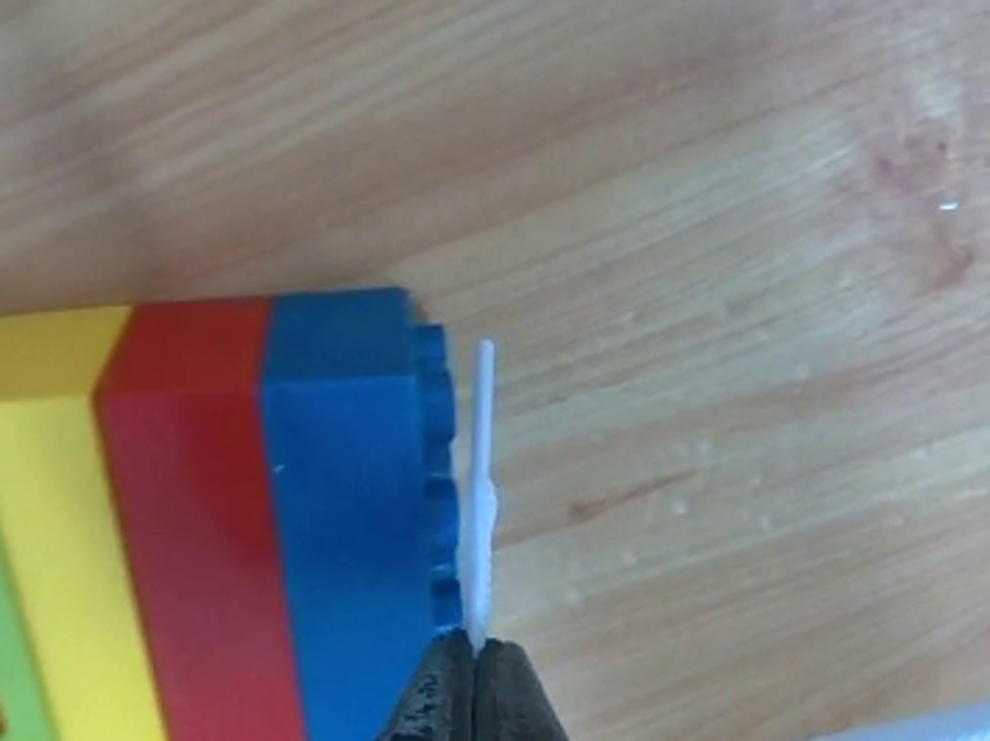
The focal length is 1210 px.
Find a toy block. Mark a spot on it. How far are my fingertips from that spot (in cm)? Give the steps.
Where the fingertips would meet: at (476, 663), depth ≈ 14.9 cm
Toy block: at (182, 377), depth ≈ 14.8 cm
Ahead = object depth - fingertip depth = 14.8 - 14.9 = -0.1 cm
Right of the fingertips ≈ -3.6 cm
Down from the fingertips ≈ -3.5 cm
Total distance = sqrt(ahead^2 + right^2 + down^2) = sqrt((-0.1)^2 + (-3.6)^2 + (-3.5)^2) = 5.0 cm
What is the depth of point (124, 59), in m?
0.153
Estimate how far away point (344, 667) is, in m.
0.166
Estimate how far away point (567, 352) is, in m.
0.179
